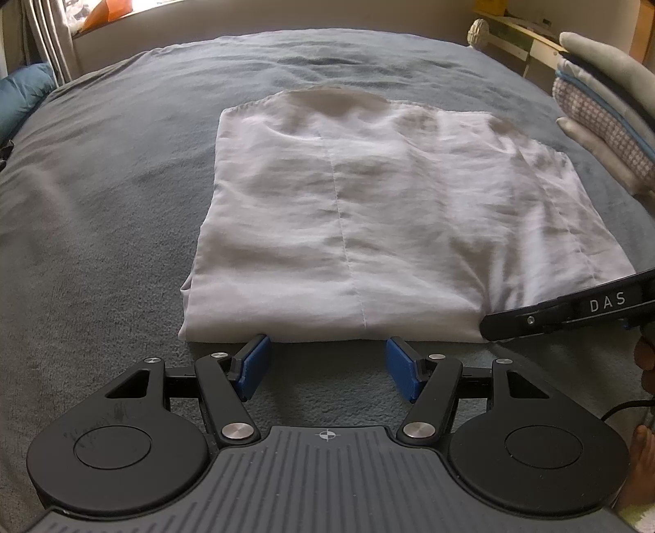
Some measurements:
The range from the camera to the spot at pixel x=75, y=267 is 18 cm.
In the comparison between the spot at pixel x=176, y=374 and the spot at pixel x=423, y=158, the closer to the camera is the spot at pixel x=176, y=374.
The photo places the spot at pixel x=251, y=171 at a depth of 22 cm.
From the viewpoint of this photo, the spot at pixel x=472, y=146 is 28 cm away.
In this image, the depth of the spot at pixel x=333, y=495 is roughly 4 cm.
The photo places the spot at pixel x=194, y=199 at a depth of 23 cm.
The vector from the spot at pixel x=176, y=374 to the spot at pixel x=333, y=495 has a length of 7 cm.
